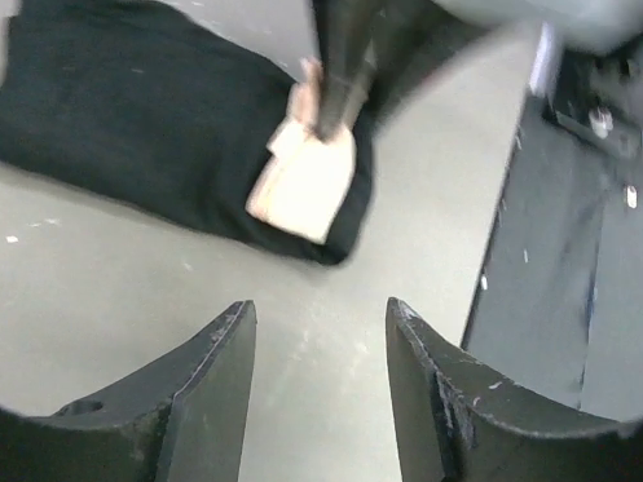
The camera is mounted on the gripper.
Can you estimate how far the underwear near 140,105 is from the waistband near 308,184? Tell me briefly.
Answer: About 8.2 centimetres apart.
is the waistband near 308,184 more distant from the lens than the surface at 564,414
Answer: yes
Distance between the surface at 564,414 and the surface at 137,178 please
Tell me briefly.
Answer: Best guess: 19.3 centimetres.
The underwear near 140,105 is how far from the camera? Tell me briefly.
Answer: 22.0 centimetres from the camera.
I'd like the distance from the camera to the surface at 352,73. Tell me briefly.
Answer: I'd estimate 19.0 centimetres.
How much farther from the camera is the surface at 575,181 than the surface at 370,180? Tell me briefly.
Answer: 6.4 centimetres farther.
